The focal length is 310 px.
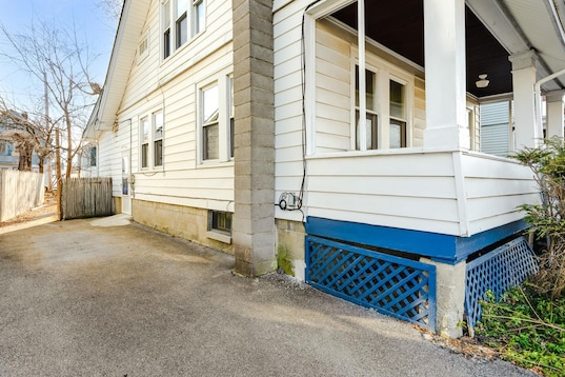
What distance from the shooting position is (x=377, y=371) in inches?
90.4

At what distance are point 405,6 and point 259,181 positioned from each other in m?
3.02

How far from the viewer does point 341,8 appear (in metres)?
3.79

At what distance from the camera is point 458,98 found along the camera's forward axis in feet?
8.86

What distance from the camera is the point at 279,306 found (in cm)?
337

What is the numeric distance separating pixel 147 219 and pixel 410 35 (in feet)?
24.3

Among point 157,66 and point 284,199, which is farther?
point 157,66

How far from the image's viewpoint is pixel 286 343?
2.65 metres

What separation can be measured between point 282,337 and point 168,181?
217 inches

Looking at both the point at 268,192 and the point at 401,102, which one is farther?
the point at 401,102

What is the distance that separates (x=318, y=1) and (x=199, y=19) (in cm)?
355

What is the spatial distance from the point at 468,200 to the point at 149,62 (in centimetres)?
831

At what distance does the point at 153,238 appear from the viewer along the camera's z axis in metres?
6.86

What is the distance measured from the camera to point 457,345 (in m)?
2.64

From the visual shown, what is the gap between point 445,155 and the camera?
8.85 ft

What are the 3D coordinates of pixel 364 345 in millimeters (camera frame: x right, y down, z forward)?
(679, 1305, 2628)

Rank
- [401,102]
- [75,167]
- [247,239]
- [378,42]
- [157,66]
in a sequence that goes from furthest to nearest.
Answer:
[75,167]
[157,66]
[401,102]
[378,42]
[247,239]

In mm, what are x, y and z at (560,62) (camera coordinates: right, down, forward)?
(4505, -2047, 5048)

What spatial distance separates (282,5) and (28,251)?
20.3 feet

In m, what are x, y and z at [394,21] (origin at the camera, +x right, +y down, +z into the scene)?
(1.61, -2.41, 4.43)

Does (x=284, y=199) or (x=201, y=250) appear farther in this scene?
(x=201, y=250)

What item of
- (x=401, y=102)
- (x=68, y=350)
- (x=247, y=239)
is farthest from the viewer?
(x=401, y=102)

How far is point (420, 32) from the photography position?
474cm
